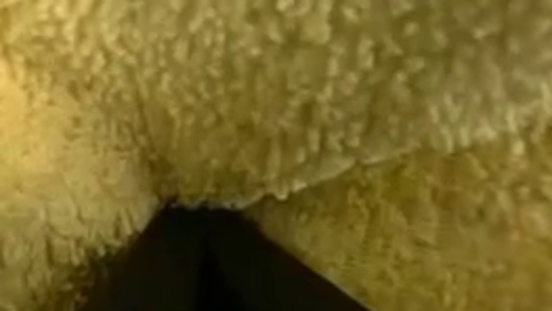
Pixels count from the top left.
1. Give the depth of the cloth at (156, 164) relative to the camera. I need it in millimetres.
105 millimeters.
2. what is distance between the cloth at (156, 164) and the surface at (376, 61)
I need it in millimetres.
36 millimeters.
3. I'd like the distance from the camera to the surface at (322, 148). I need it in millimetres.
106 millimeters.
4. Depth estimate for the surface at (162, 284), please. I need it in millimetres.
75 millimeters.
5. Range to the surface at (311, 211), in millimetres?
110 millimeters.
6. How far is the surface at (61, 80) from me, looking through this camera, in millimetres?
99 millimeters.
7. Give me the depth of the surface at (366, 55). I need it in millimetres.
101 millimeters.
